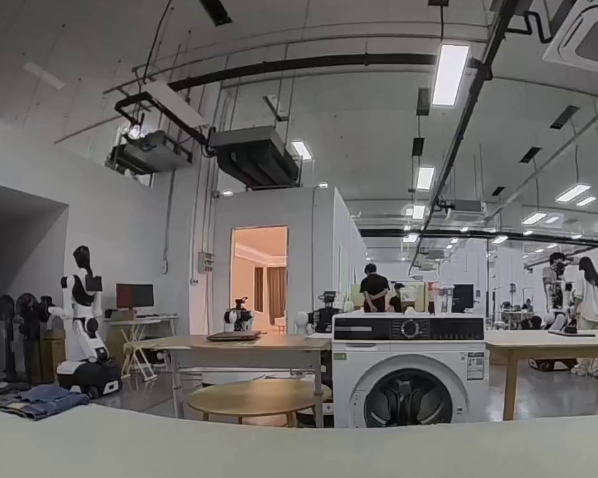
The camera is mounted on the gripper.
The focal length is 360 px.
Along the camera's viewing axis, the point at x=595, y=156 is 5.79m out.
Along the camera's viewing axis, the point at x=124, y=269 is 5.58m out.
Along the camera's viewing axis, the point at x=367, y=174 is 8.89m out.
Along the camera's viewing axis, the point at x=570, y=376 is 3.31m out.
Along the camera's viewing axis, the point at x=260, y=98 is 7.30m out.
